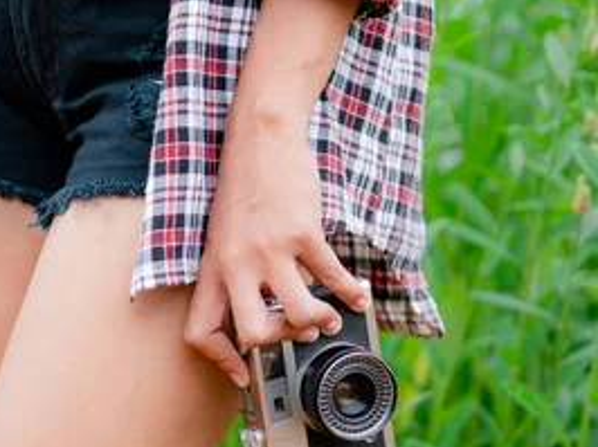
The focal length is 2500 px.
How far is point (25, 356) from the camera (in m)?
1.316
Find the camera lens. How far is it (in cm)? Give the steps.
Pixel: (347, 391)
Edges: (304, 369), (390, 414)
Size in the image = √((390 - 304)² + (414 - 369)²) = 97 px
Actual size ≈ 4.9 cm
Depth = focal length × actual size / size in the image = 2500 × 4.9 / 97 = 126.3 cm
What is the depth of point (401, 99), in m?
1.397
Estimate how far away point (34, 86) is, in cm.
141.9
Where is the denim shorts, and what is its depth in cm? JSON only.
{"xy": [30, 70], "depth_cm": 140.9}
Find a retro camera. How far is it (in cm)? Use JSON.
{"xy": [320, 414], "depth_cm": 127.5}
